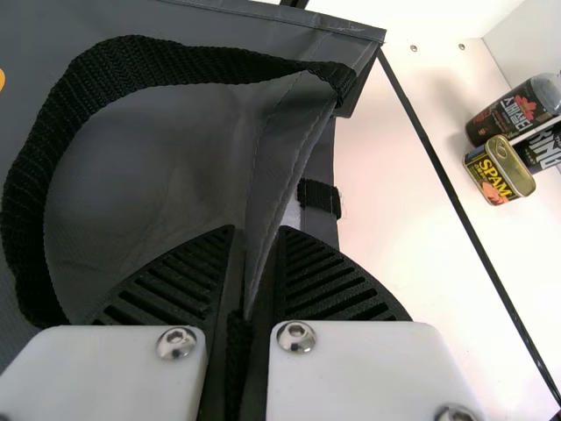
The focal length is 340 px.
What would a ruler say the tin at x=497, y=170 is, lengthwise? I need it in millimeters. Number only. -> 92
camera to the tin at x=497, y=170 distance pls
I need it in millimeters. Number only. -> 495
